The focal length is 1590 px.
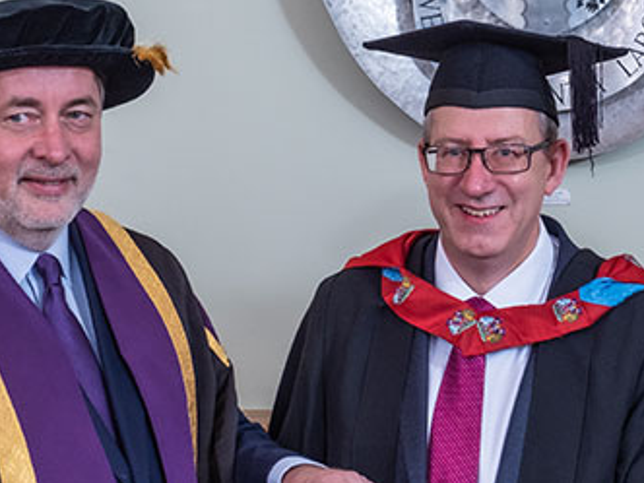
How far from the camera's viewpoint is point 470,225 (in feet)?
8.25

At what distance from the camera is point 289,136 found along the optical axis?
12.3ft

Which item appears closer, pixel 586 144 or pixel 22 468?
pixel 22 468

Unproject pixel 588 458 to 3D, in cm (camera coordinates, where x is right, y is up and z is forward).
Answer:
(42, -34, 247)

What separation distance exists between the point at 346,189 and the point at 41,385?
1488 millimetres

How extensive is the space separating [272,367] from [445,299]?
3.95ft

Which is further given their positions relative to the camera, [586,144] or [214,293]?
[214,293]

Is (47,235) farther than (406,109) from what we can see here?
No

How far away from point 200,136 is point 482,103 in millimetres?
1361

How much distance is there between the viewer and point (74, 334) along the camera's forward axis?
8.13 feet

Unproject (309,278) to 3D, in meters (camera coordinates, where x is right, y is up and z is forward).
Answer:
(-0.03, -0.09, 3.73)

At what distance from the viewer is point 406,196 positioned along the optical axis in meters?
3.70

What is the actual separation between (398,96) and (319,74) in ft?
0.78

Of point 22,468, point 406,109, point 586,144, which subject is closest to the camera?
point 22,468

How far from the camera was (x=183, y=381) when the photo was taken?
2.54 metres

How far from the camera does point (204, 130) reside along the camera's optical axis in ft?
12.4

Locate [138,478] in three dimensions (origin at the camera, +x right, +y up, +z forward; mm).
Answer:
(-272, -355, 2420)

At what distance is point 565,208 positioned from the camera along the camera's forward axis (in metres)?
3.62

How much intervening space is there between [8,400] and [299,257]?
1.49m

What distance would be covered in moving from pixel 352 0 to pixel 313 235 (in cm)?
55

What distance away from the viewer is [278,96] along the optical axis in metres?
3.74

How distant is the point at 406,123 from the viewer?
369cm

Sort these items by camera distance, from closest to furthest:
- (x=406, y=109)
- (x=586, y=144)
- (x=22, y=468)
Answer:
1. (x=22, y=468)
2. (x=586, y=144)
3. (x=406, y=109)
